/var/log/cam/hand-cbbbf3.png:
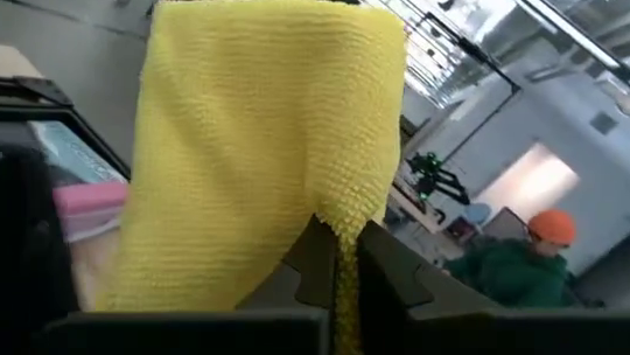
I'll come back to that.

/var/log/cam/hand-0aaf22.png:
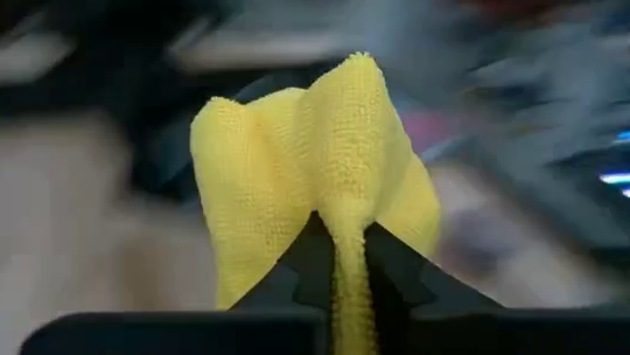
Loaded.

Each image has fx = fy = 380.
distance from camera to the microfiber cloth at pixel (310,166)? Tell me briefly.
It's about 0.10 metres away.
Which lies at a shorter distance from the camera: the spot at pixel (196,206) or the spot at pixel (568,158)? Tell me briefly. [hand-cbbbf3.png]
The spot at pixel (196,206) is closer.
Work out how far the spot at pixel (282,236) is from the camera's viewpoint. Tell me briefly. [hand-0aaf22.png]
Depth: 0.10 metres.
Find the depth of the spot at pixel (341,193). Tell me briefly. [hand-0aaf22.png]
I'd estimate 0.09 metres.
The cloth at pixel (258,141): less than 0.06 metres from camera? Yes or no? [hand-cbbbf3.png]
no
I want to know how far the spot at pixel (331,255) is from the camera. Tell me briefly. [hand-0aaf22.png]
About 0.08 metres.
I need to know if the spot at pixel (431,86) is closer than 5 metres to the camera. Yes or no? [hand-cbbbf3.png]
yes
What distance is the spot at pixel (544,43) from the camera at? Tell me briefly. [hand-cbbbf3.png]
About 2.59 metres.
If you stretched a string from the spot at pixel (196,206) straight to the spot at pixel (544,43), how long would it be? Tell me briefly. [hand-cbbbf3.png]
Looks like 3.10 metres.
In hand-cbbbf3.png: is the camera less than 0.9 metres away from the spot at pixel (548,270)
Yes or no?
no
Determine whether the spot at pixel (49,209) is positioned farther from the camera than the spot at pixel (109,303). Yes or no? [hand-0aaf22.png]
yes
